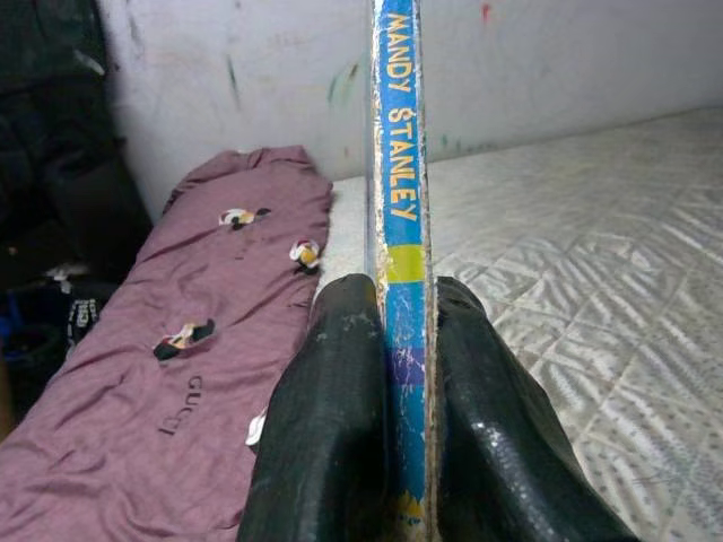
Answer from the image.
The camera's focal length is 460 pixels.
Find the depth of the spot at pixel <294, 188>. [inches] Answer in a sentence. Looking through the camera, the spot at pixel <294, 188> is about 48.7 inches away.
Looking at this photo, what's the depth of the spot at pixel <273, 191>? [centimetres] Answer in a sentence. Along the camera's viewing axis, the spot at pixel <273, 191> is 124.0 centimetres out.
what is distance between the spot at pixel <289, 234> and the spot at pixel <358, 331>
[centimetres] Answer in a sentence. The 3D distance between the spot at pixel <289, 234> and the spot at pixel <358, 331> comes to 99.4 centimetres.
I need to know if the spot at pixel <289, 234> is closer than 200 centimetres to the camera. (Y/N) Y.
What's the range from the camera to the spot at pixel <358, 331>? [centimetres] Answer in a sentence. The z-distance from the camera to the spot at pixel <358, 331> is 6.8 centimetres.
